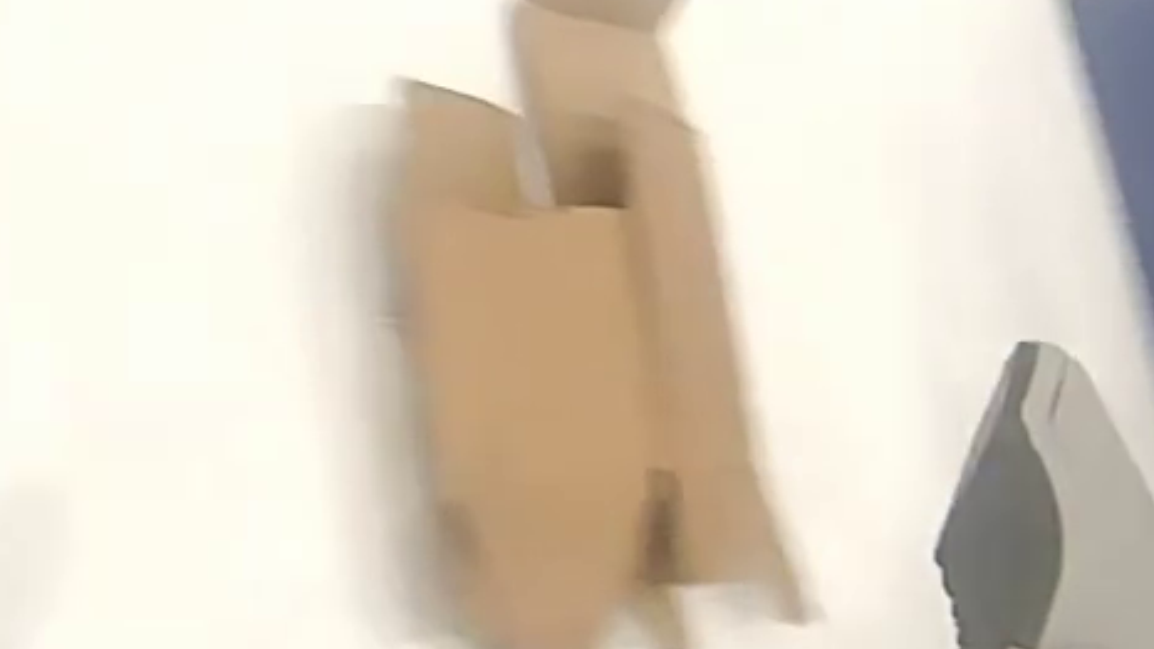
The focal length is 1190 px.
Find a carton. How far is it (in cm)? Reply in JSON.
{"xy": [575, 385], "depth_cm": 33.3}
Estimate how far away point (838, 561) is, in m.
0.43
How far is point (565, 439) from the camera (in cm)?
32.7
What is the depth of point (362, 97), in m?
0.35
